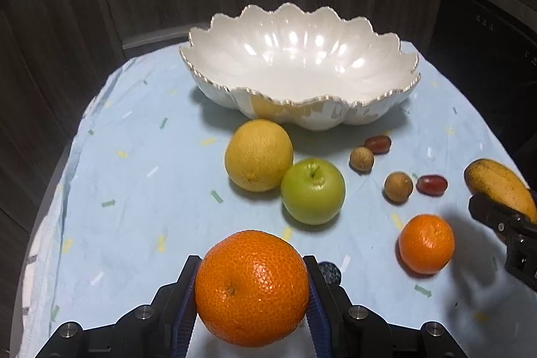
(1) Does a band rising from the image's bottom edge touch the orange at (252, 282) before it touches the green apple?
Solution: yes
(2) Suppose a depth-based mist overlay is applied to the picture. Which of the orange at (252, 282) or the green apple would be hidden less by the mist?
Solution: the orange
